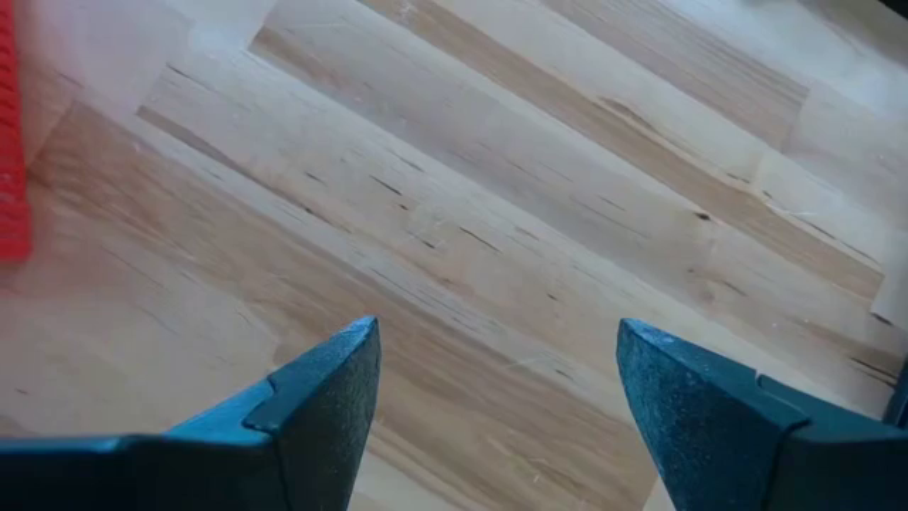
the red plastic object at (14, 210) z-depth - 6.6 inches
